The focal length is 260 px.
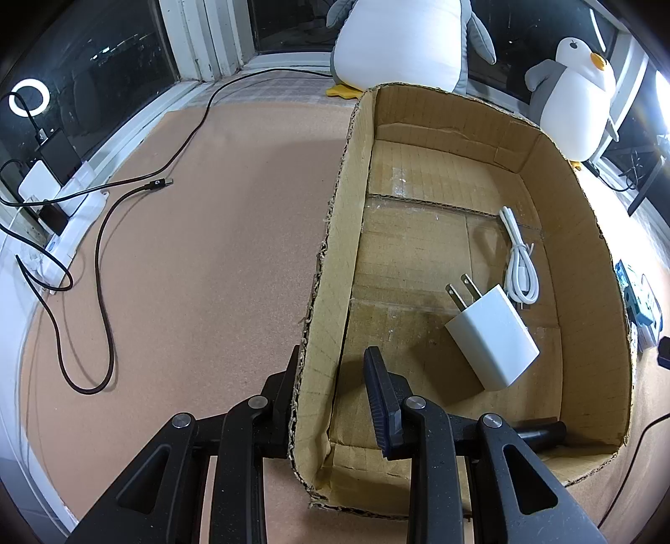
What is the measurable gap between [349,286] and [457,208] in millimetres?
107

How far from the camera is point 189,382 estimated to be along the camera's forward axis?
129 mm

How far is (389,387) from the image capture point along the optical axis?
89 mm

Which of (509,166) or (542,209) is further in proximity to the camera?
(509,166)

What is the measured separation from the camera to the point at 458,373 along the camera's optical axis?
12.5 cm

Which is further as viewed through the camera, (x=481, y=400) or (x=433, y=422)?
(x=481, y=400)

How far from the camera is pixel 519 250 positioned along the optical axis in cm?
14.0

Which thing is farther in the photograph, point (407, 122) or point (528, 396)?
point (407, 122)

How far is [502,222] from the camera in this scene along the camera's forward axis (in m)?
0.169

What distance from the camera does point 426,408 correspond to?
73mm

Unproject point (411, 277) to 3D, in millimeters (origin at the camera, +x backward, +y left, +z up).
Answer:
(-152, -46, 5)

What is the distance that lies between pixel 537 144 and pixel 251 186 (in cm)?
26.4

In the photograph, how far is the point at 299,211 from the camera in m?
0.180

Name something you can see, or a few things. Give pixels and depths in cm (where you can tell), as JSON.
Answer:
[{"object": "white charger", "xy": [494, 339], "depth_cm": 10.7}, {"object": "cardboard box", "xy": [335, 260], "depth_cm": 10.5}, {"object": "coiled white cable", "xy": [519, 268]}, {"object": "power strip", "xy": [78, 221]}]

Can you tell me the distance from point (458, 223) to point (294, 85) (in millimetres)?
322

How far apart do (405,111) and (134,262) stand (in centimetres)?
26.4

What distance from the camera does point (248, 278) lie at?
0.158 meters

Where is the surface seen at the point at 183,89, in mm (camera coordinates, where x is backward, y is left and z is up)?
(-301, 276, 355)
